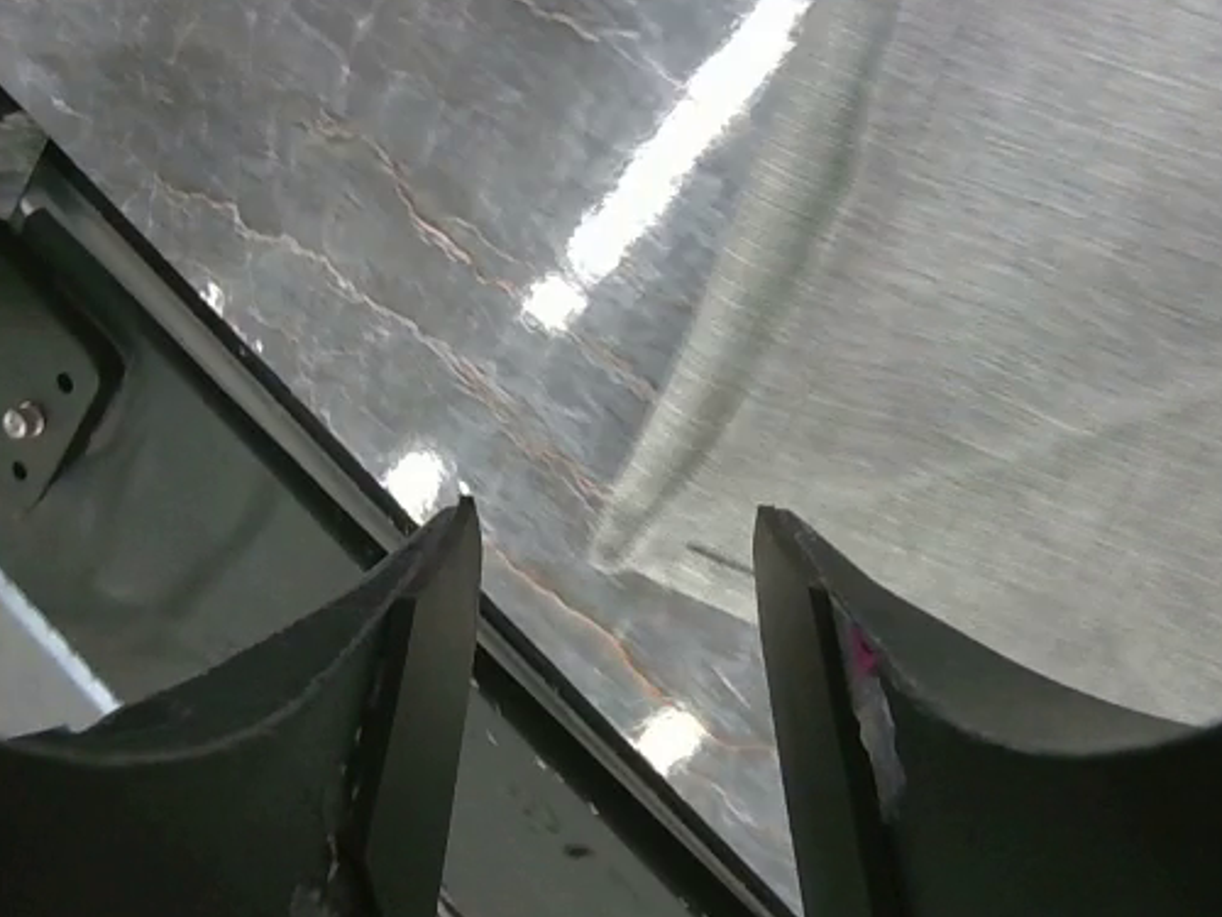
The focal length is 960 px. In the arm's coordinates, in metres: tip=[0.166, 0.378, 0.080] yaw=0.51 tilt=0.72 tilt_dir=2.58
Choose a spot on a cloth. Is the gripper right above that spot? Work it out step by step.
Cloth: pixel (1059, 309)
Going straight down, the gripper lands at: (738, 420)
Offset right in the image: about 0.063 m
Offset up in the image: about 0.029 m
Image right, in the arm's axes = (cos(yaw), sin(yaw)) = (cos(0.51), sin(0.51)) = (0.873, 0.488)
Image up, in the arm's axes = (-sin(yaw), cos(yaw)) = (-0.488, 0.873)
Move = offset right * image right + offset up * image up = 0.063 * (0.873, 0.488) + 0.029 * (-0.488, 0.873) = (0.041, 0.056) m
Goal = tip + move = (0.166, 0.378) + (0.041, 0.056) = (0.207, 0.434) m
Length of the move = sqrt(0.041^2 + 0.056^2) = 0.069 m
Lined up (within 0.02 m)? 0.069 >= 0.02, so no
